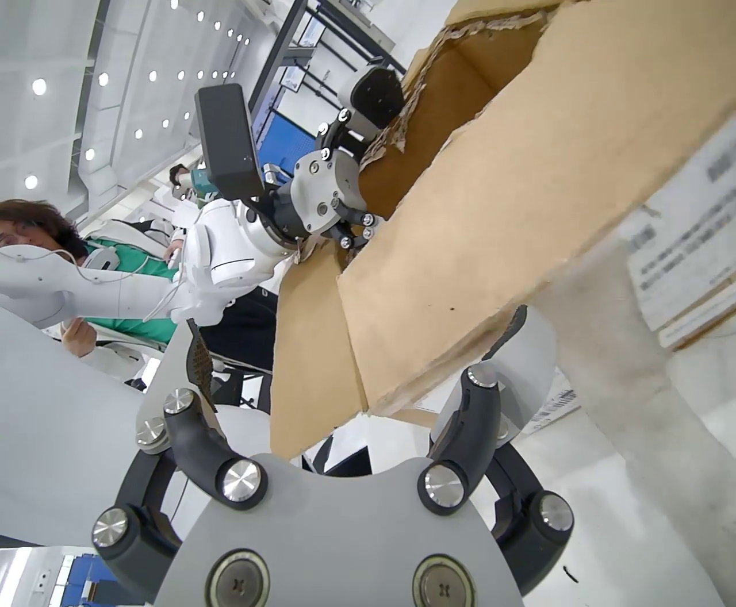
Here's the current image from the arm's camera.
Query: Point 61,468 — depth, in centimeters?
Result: 30.0
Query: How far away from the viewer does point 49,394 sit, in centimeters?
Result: 31.8
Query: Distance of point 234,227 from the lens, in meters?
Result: 0.295
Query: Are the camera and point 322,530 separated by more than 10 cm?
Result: No.
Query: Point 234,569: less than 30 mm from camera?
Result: No.
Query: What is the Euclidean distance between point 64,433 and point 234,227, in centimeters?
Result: 33.2
